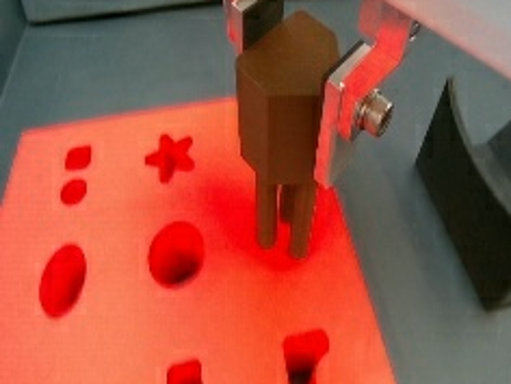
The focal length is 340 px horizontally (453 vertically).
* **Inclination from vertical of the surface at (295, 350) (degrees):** 8°
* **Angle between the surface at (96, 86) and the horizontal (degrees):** 0°
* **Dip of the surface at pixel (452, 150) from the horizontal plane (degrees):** 89°
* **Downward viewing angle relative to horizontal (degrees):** 51°
